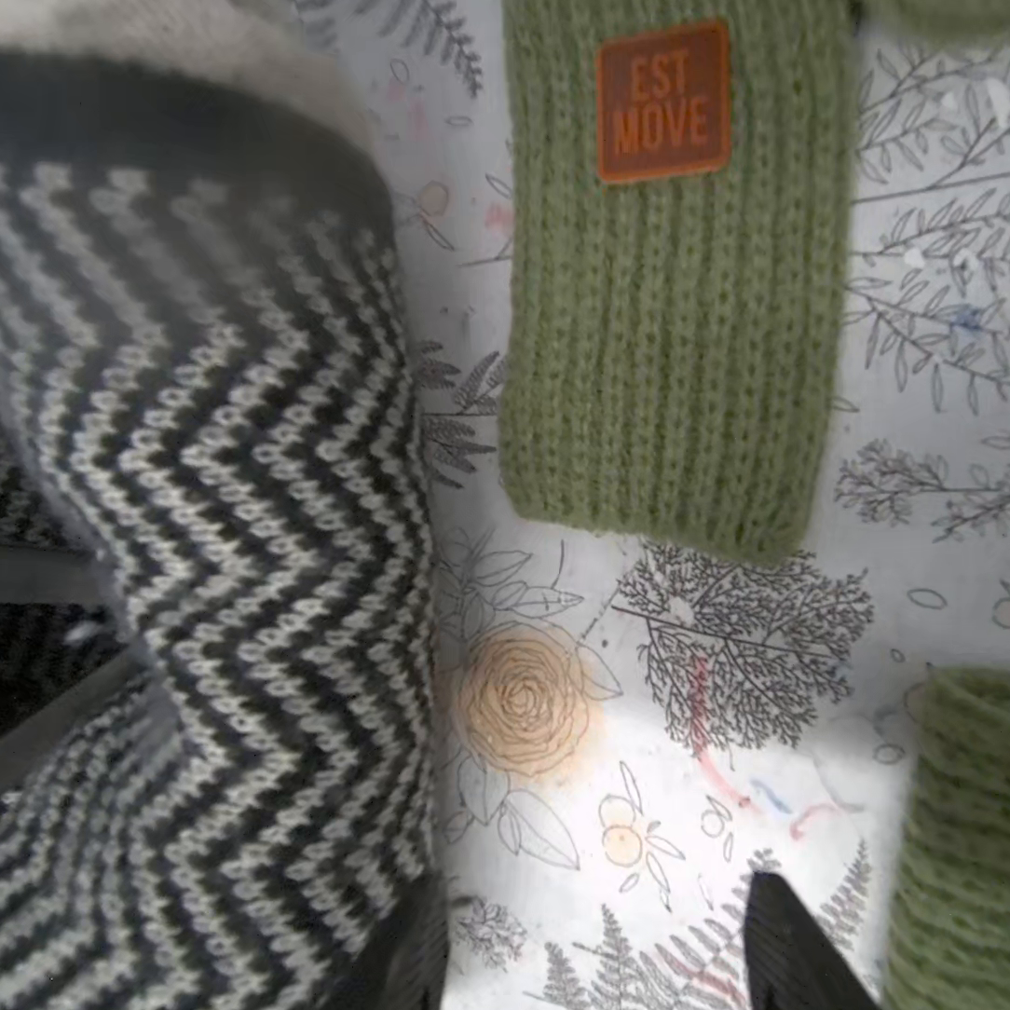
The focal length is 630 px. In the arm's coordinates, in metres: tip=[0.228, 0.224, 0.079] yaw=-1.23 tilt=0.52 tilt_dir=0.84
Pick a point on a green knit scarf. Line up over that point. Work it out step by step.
Green knit scarf: pixel (677, 333)
Where the gripper would land: (667, 760)
Offset right in the image ≈ 0.003 m
Offset up in the image ≈ 0.100 m
Image right, in the arm's axes = (cos(yaw), sin(yaw)) = (cos(-1.23), sin(-1.23)) = (0.334, -0.942)
Image up, in the arm's axes = (-sin(yaw), cos(yaw)) = (0.942, 0.334)
Move = offset right × image right + offset up × image up = 0.003 × (0.334, -0.942) + 0.100 × (0.942, 0.334) = (0.095, 0.031) m
Target = tip + move = (0.228, 0.224) + (0.095, 0.031) = (0.323, 0.255) m
Length of the move = √(0.095² + 0.031²) = 0.100 m
Lined up already (within 0.02 m)? 0.100 ≥ 0.02, so no
